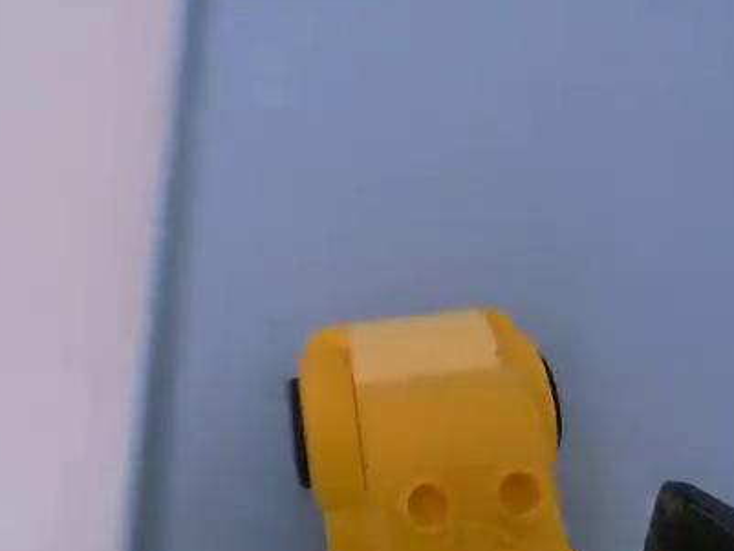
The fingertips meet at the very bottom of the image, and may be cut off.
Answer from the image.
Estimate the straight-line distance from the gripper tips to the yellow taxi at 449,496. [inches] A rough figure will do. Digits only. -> 2
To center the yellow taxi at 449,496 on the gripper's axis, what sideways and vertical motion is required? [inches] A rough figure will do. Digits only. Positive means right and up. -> [1, -1]
